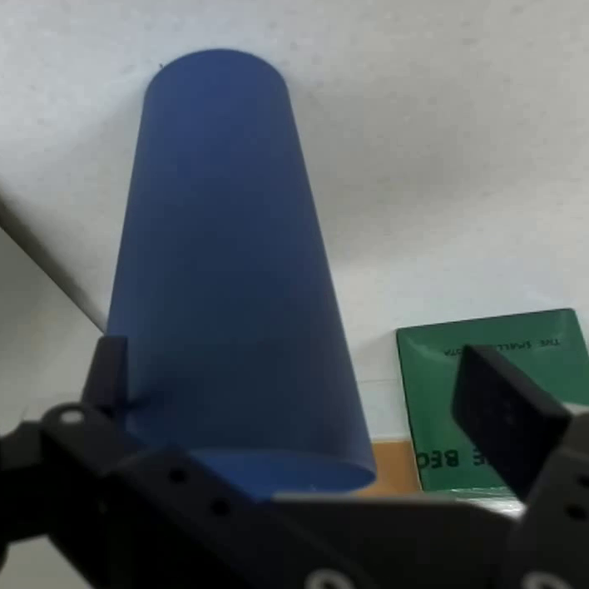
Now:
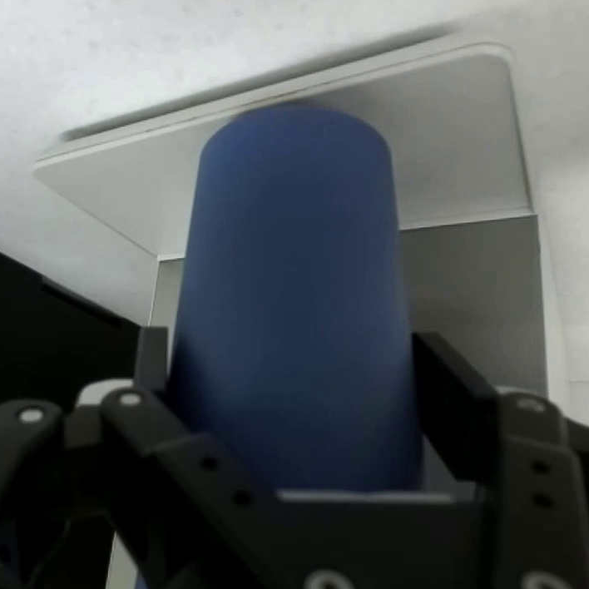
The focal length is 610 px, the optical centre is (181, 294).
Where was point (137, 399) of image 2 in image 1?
on the gripper
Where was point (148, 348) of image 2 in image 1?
on the gripper
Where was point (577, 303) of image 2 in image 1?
hidden
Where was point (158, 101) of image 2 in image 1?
out of view
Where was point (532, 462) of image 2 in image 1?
on the gripper
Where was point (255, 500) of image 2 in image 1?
on the gripper
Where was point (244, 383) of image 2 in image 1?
moved
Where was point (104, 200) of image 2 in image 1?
out of view
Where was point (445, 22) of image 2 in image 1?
out of view
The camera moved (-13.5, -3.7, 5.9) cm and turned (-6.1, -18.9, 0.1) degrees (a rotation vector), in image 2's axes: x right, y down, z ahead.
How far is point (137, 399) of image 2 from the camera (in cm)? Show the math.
Same point in image 1: it moves with the camera, so can't triangulate
Depth ≈ 12.1 cm
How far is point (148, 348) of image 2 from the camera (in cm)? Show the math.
Same point in image 1: it moves with the camera, so can't triangulate
Depth ≈ 14.6 cm
